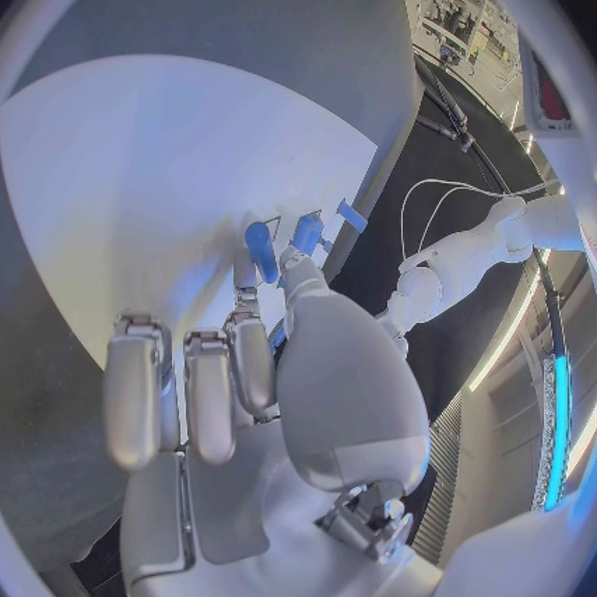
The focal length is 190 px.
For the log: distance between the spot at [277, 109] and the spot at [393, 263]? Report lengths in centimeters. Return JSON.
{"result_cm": 77.7}
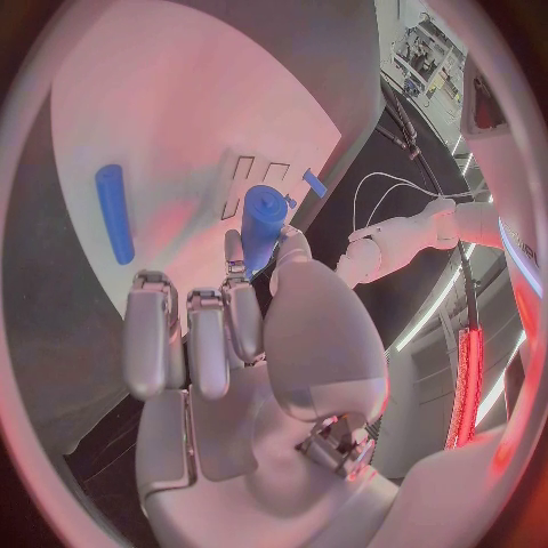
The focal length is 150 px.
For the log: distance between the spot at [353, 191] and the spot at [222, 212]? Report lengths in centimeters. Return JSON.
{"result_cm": 70.8}
